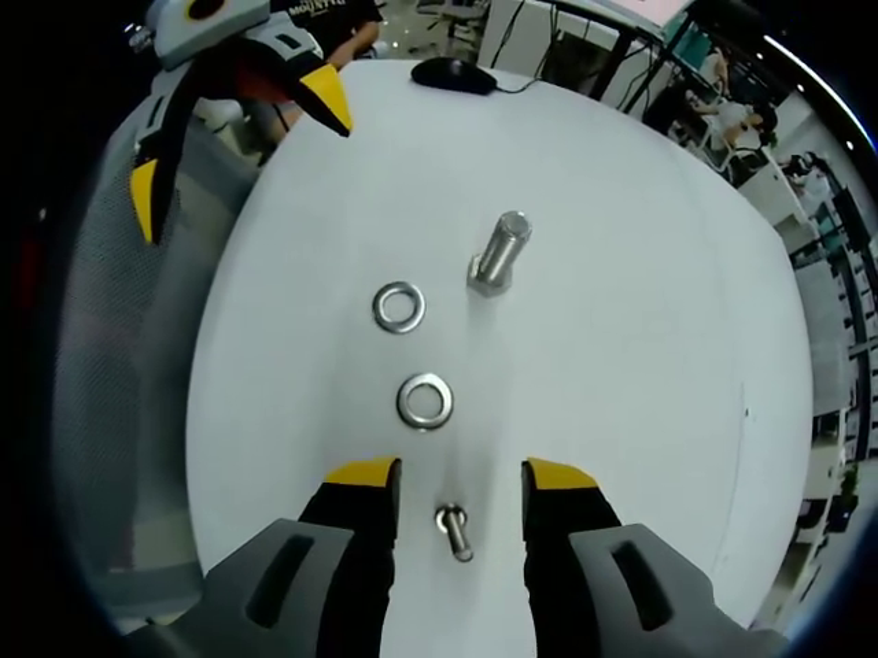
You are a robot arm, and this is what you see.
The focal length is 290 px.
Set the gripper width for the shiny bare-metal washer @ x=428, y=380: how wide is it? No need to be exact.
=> I'd put it at 3 centimeters.
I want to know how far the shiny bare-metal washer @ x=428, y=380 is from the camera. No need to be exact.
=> 18 centimeters.
